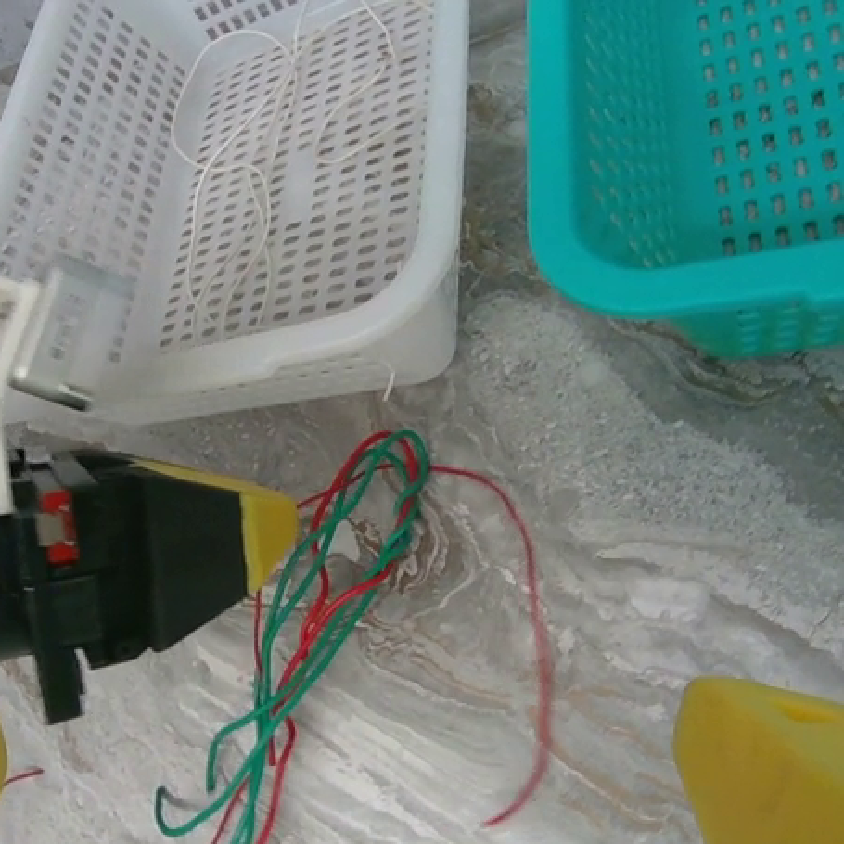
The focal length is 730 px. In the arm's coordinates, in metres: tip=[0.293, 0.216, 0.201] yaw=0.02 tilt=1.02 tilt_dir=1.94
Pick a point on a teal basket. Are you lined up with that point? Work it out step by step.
Teal basket: pixel (726, 147)
Where the gripper would land if it went straight down: (616, 776)
Offset right in the image ≈ 0.091 m
Offset up in the image ≈ 0.228 m
Image right, in the arm's axes = (cos(yaw), sin(yaw)) = (cos(0.02), sin(0.02)) = (1.000, 0.020)
Image up, in the arm's axes = (-sin(yaw), cos(yaw)) = (-0.020, 1.000)
Move = offset right · image right + offset up · image up = 0.091 · (1.000, 0.020) + 0.228 · (-0.020, 1.000) = (0.086, 0.230) m
Target = tip + move = (0.293, 0.216) + (0.086, 0.230) = (0.379, 0.446) m
Distance to move = √(0.086² + 0.230²) = 0.246 m
Lined up (within 0.02 m)? 0.246 ≥ 0.02, so no
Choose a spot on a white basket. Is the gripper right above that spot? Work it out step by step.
White basket: pixel (379, 329)
Where the gripper would land if it went straight down: (616, 776)
Offset right in the image ≈ -0.025 m
Offset up in the image ≈ 0.119 m
Image right, in the arm's axes = (cos(yaw), sin(yaw)) = (cos(0.02), sin(0.02)) = (1.000, 0.020)
Image up, in the arm's axes = (-sin(yaw), cos(yaw)) = (-0.020, 1.000)
Move = offset right · image right + offset up · image up = -0.025 · (1.000, 0.020) + 0.119 · (-0.020, 1.000) = (-0.027, 0.118) m
Target = tip + move = (0.293, 0.216) + (-0.027, 0.118) = (0.266, 0.334) m
Distance to move = √((-0.027)² + 0.118²) = 0.121 m
Lined up (within 0.02 m)? 0.121 ≥ 0.02, so no
